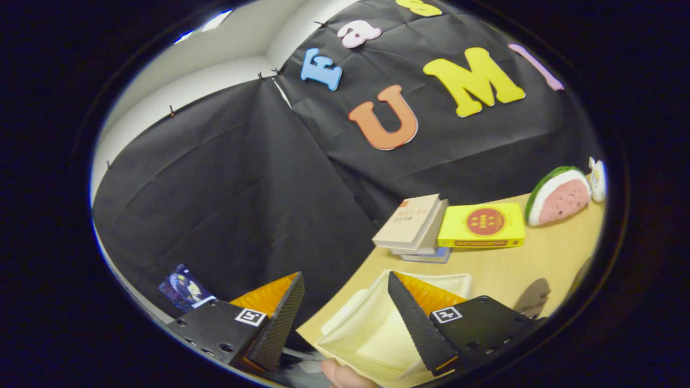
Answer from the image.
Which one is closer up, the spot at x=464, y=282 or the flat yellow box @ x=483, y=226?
the spot at x=464, y=282
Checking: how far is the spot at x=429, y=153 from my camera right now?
approx. 72.4 cm
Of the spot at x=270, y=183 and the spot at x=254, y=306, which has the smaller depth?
the spot at x=254, y=306
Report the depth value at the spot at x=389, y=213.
approx. 103.5 cm
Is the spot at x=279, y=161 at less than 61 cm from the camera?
no
